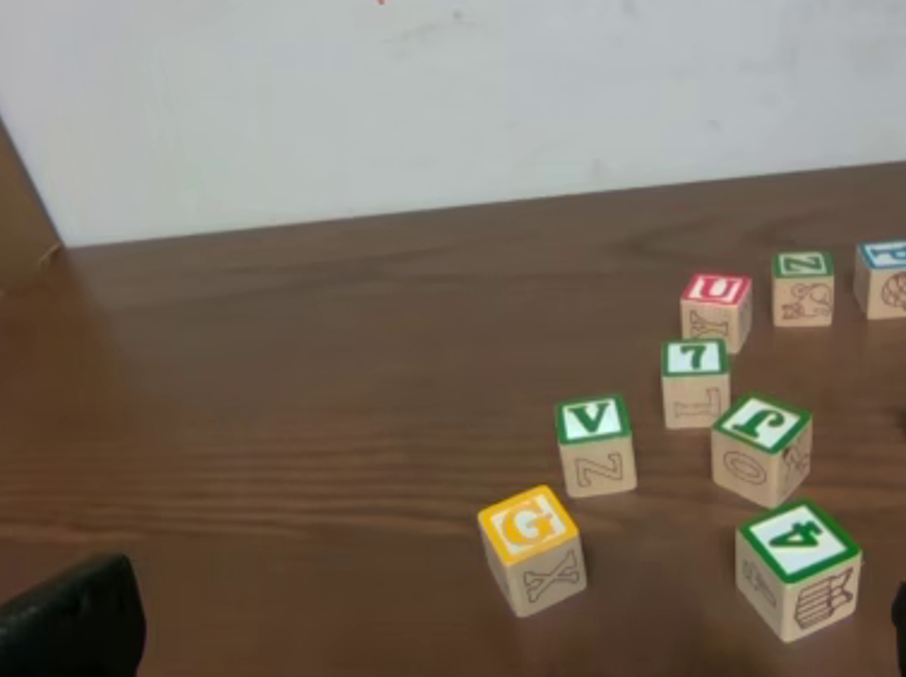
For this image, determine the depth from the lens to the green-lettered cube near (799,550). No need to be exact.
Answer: around 26 centimeters
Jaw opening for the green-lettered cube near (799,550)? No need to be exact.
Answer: around 4 centimeters
